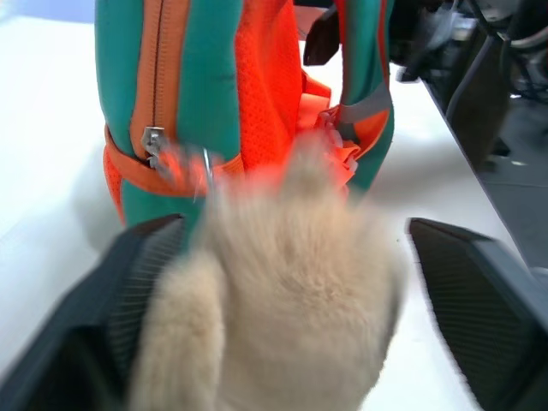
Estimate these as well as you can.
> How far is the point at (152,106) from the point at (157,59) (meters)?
Just about 0.02 m.
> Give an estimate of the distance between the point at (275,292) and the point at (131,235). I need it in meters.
0.03 m or so.
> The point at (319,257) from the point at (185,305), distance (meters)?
Close to 0.03 m.
